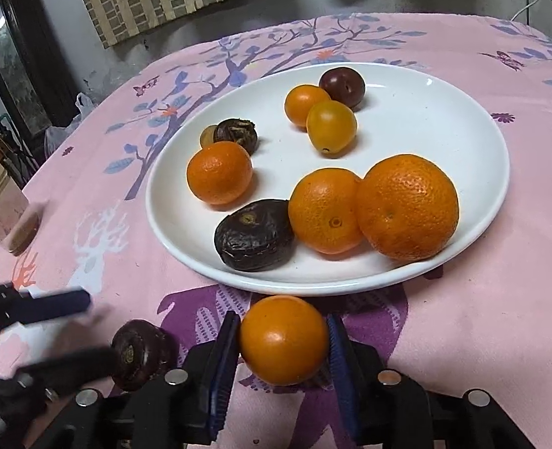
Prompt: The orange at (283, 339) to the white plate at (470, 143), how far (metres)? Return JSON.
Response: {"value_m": 0.186}

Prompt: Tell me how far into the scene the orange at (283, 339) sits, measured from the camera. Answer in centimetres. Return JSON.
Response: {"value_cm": 10.0}

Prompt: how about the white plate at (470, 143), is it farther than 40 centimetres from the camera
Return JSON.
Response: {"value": false}

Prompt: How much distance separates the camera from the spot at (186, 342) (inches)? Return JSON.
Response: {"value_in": 6.2}

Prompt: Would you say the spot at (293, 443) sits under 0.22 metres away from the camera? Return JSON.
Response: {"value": true}

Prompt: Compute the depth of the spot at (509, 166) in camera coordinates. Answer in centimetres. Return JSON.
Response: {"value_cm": 13.6}

